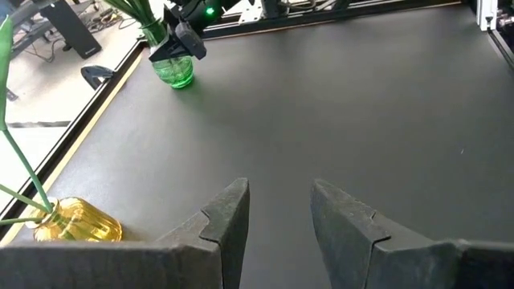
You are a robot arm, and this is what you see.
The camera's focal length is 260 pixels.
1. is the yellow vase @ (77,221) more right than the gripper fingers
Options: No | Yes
No
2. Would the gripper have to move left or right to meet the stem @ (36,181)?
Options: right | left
left
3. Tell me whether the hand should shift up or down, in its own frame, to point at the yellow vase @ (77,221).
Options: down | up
down
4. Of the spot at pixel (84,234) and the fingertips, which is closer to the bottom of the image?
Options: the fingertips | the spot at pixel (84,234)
the spot at pixel (84,234)
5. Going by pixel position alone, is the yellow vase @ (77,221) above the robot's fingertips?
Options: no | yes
no
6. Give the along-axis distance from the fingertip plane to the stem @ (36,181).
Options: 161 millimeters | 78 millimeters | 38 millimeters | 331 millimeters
161 millimeters
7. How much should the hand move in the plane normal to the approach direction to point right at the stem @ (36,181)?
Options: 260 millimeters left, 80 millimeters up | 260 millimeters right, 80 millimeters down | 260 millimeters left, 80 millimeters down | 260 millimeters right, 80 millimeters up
260 millimeters left, 80 millimeters down
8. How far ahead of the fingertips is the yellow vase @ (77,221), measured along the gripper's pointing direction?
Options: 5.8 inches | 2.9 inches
5.8 inches
